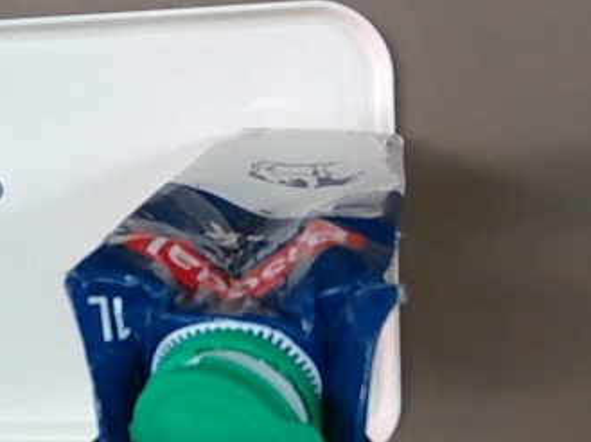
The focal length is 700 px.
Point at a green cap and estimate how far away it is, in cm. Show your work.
Position in the image: (227, 412)
Edge pixels: (130, 431), (320, 419)
Size in the image = √((320 − 130)² + (431 − 419)²) = 190 px
Actual size ≈ 3.0 cm
Depth = focal length × actual size ÷ size in the image = 700 × 3.0 ÷ 190 = 11.1 cm
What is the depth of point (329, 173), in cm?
22.0
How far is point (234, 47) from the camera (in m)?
0.32
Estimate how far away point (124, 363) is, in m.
0.11
